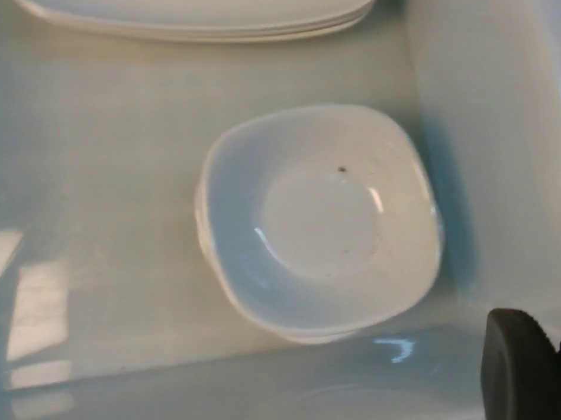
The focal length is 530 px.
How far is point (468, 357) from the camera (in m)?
0.315
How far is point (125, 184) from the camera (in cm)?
34.5
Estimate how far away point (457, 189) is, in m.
0.341
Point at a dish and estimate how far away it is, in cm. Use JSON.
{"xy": [317, 215], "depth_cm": 31.2}
